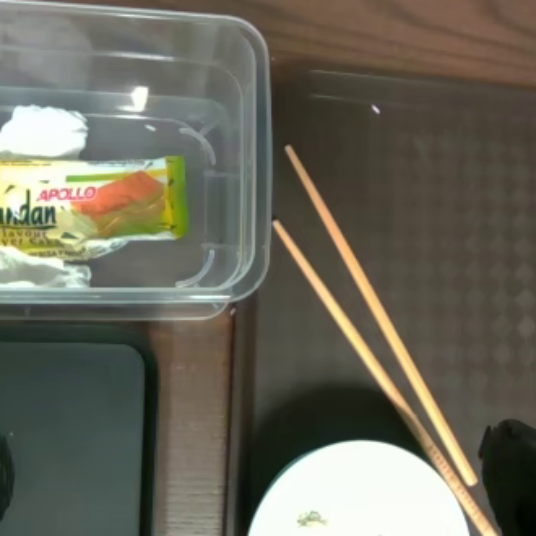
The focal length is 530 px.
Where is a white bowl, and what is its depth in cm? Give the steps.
Pixel: (359, 501)
Edges: (263, 498), (455, 498)
Size in the image = 455 - 263 = 192 px
Physical size ≈ 10.3 cm
Depth = focal length · physical size / size in the image = 530 · 10.3 / 192 = 28.4 cm
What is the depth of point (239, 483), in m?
0.31
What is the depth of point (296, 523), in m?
0.30
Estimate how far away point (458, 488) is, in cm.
32.1
